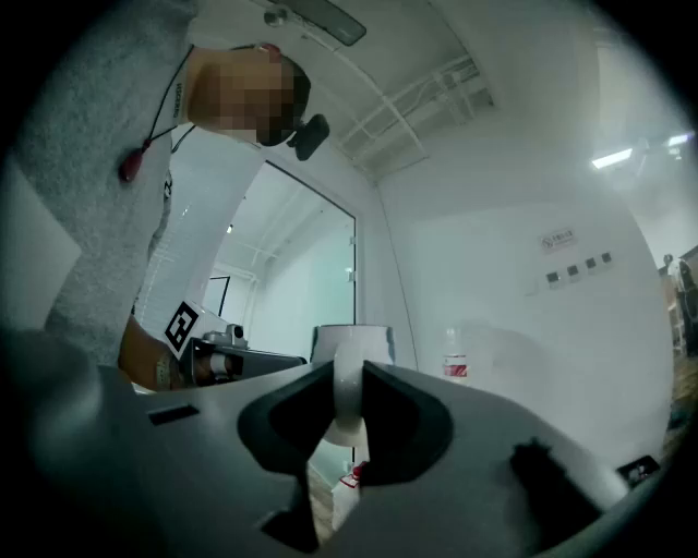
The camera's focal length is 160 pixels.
Quick one: depth of the surface at column 395, row 183 in m? No need to be exact.
Answer: 1.7 meters.
the depth at the handle seen at column 347, row 398 in m? No need to be exact.
Answer: 0.1 meters.
